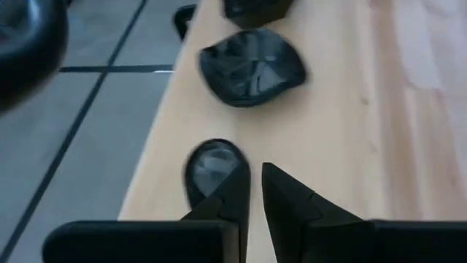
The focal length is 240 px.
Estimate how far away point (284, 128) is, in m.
0.209
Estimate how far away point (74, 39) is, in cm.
240.9
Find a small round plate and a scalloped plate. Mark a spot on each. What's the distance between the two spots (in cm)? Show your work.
Small round plate: pixel (213, 166), depth ≈ 19.3 cm
Scalloped plate: pixel (252, 66), depth ≈ 22.4 cm
Gap in the image plane ≈ 9.6 cm
Depth gap = 22.4 - 19.3 = 3.1 cm
Total distance = sqrt(gap in the image plane^2 + depth gap^2) = sqrt(9.6^2 + 3.1^2) = 10.1 cm
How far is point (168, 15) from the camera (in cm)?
221.8
